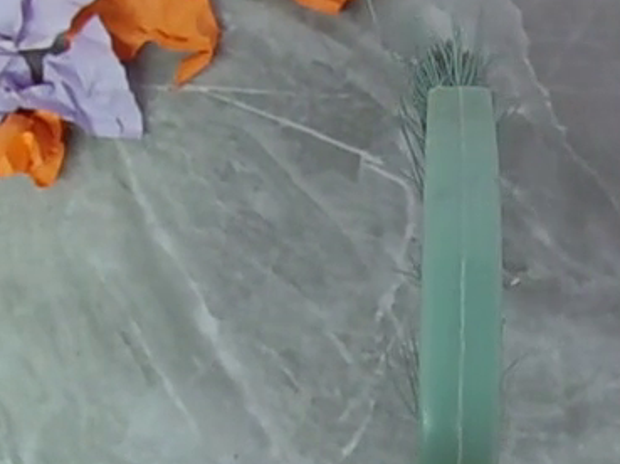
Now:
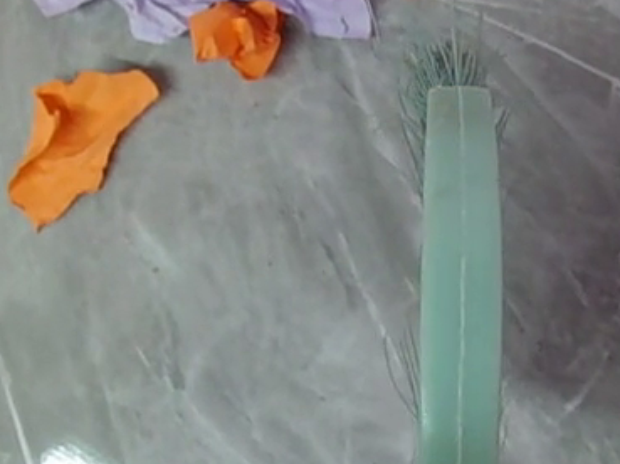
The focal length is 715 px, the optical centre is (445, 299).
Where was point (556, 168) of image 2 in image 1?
[313, 243]
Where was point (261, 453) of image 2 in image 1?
out of view
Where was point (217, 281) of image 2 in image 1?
[36, 372]
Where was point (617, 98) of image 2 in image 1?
[366, 170]
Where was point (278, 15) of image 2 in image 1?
[61, 124]
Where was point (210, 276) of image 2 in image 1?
[30, 368]
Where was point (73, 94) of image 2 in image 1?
out of view
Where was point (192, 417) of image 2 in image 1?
out of view
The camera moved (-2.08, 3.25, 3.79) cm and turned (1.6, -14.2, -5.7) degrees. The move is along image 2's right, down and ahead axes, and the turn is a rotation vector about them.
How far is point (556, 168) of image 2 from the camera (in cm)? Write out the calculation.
Same point in image 1: (313, 243)
Lens distortion: small
Without the rotation = (313, 243) rotated by (-1.6, 14.2, 5.7) degrees = (497, 260)
Shift in y = 260 − 168 = 92 px
Pixels from centre = 260 − 299 = -39 px
Depth = (focal length × move down − pixels from centre × move ahead) ÷ shift = (715 × 3.25 − (-39) × 3.79) ÷ 92 = (2323.75 − (-147.81)) ÷ 92 = 2471.56 ÷ 92 = 26.9 cm
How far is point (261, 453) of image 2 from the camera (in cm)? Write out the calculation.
Same point in image 1: out of view, so can't triangulate
Estimated depth ≈ 26.3 cm
